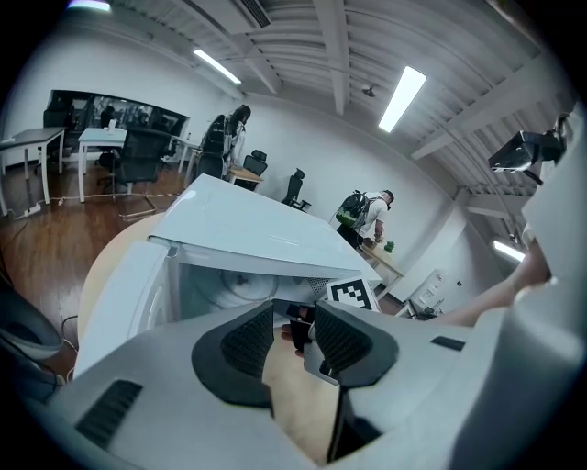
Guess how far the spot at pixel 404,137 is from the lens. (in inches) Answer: 76 in
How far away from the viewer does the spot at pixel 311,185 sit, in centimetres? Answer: 280 cm
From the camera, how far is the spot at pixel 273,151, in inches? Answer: 110 in
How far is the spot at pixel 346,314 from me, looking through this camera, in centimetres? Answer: 8 cm
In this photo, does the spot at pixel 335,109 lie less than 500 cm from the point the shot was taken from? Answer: Yes
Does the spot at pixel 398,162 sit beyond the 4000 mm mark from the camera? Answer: No
